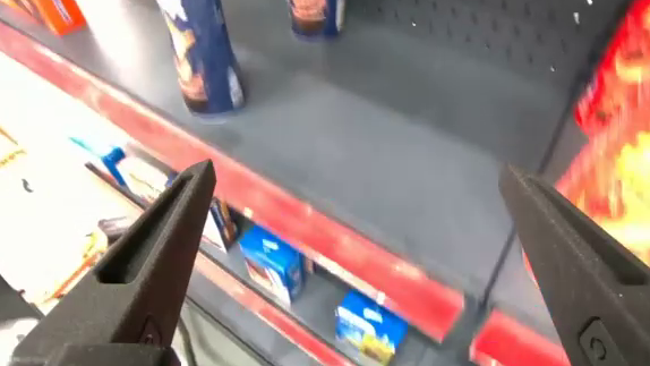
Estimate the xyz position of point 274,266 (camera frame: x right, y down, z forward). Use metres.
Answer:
(-0.071, 0.118, 0.520)

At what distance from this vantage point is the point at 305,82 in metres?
0.402

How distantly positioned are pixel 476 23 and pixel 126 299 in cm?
47.1

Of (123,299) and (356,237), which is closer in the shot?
(123,299)

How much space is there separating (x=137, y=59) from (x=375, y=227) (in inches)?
13.55

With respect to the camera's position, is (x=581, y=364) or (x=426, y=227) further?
(x=426, y=227)

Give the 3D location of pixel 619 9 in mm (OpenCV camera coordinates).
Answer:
(287, -169, 350)

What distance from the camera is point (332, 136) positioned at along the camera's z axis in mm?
351

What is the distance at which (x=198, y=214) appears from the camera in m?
0.109

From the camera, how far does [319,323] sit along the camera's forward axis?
0.576 metres

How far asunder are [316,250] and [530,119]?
242 millimetres

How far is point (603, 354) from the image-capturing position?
0.246ft

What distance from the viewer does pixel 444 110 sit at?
366mm

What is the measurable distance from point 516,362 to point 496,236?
8.8cm

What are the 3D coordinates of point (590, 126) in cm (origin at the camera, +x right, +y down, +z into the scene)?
(24.6, -5.2, 33.4)

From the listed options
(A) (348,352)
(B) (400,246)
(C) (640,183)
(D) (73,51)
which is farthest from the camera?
(A) (348,352)

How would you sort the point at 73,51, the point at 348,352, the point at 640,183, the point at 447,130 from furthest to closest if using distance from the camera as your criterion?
the point at 348,352
the point at 73,51
the point at 447,130
the point at 640,183

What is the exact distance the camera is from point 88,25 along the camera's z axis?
47.6cm

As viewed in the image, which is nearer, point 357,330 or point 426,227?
point 426,227

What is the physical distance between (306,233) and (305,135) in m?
0.098

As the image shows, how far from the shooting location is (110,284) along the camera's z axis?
0.076 metres

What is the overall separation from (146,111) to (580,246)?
394 mm

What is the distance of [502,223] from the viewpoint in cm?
28.7
